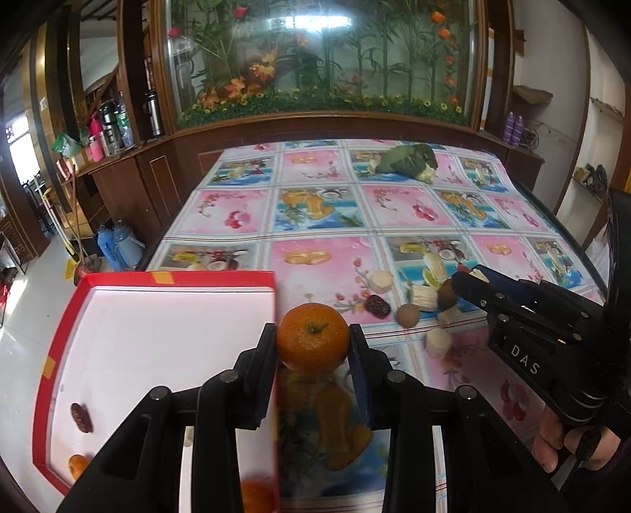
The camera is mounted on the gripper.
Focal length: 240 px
the point at [478, 290] z-depth (centimeters): 13.6
dist the point at [429, 209] to the point at [478, 290] (centimeters): 26.0
the point at [107, 265] camera distance (centimeters): 136.9
the point at [472, 246] depth from viewpoint (centimeters): 29.4
